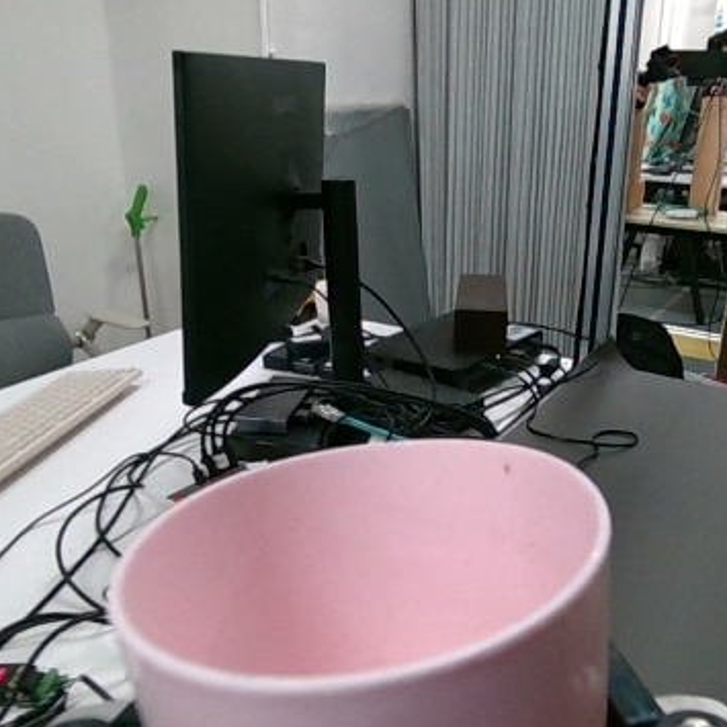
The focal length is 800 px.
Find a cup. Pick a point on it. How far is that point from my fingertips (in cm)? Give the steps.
Where the fingertips would meet: pixel (409, 679), depth ≈ 16.4 cm
Cup: pixel (361, 639), depth ≈ 13.9 cm
Forward = object depth - fingertip depth = 13.9 - 16.4 = -2.5 cm
Right of the fingertips ≈ -0.7 cm
Down from the fingertips ≈ -1.7 cm
Total distance = √(forward² + right² + down²) = √((-2.5)² + (-0.7)² + (-1.7)²) = 3.1 cm
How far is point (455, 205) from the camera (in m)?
2.64
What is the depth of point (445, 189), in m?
2.64
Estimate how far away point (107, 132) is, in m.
2.48
